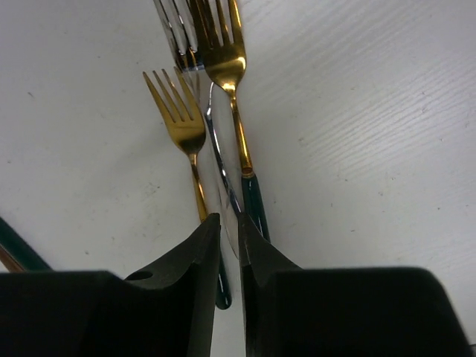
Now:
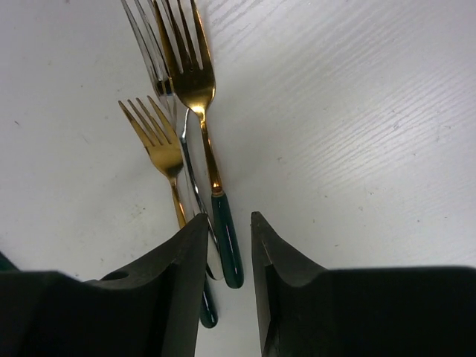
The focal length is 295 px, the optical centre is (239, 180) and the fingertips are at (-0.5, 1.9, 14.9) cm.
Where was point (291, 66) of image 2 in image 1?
[321, 42]
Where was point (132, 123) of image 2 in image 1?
[154, 97]
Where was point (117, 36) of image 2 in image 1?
[138, 4]
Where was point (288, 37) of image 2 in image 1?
[319, 11]
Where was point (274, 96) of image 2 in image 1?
[301, 73]
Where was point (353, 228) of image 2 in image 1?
[371, 214]
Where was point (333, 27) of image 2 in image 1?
[367, 1]
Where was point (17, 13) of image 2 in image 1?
out of view
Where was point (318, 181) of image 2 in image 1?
[339, 164]
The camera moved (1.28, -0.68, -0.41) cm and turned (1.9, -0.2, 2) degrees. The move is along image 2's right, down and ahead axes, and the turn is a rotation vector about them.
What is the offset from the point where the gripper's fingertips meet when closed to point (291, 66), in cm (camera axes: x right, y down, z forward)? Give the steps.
In image 1: (321, 42)
Lens distortion: small
Without the rotation = (321, 42) rotated by (-1.9, 0.2, -2) degrees = (316, 51)
Shift in x = 316 - 291 = 25 px
Pixels from centre = 316 - 239 = 77 px
Depth = (focal length * move right - pixels from centre * move ahead) / shift = (295 * 1.28 - 77 * (-0.41)) / 25 = (377.6 - (-31.57)) / 25 = 409.17 / 25 = 16.4 cm
Right of the camera = (x - centre x) * depth / focal length = (291 - 239) * 16.4 / 295 = 2.9 cm
Down from the camera = (y - centre y) * depth / focal length = (66 - 180) * 16.4 / 295 = -6.3 cm
Offset = (right, down, depth) - fingertips = (2.9, -6.3, 16.4) - (-0.5, 1.9, 14.9) = (3.4, -8.2, 1.5) cm
Between the fingers? no
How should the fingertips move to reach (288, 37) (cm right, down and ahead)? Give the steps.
In image 1: (319, 11)
Lens distortion: small
Without the rotation = (319, 11) rotated by (-1.9, 0.2, -2) degrees = (313, 21)
Shift in x = 313 - 288 = 25 px
Pixels from centre = 313 - 239 = 74 px
Depth = (focal length * move right - pixels from centre * move ahead) / shift = (295 * 1.28 - 74 * (-0.41)) / 25 = (377.6 - (-30.34)) / 25 = 407.94 / 25 = 16.3 cm
Right of the camera = (x - centre x) * depth / focal length = (288 - 239) * 16.3 / 295 = 2.7 cm
Down from the camera = (y - centre y) * depth / focal length = (37 - 180) * 16.3 / 295 = -7.9 cm
Offset = (right, down, depth) - fingertips = (2.7, -7.9, 16.3) - (-0.5, 1.9, 14.9) = (3.2, -9.8, 1.4) cm
Between the fingers? no
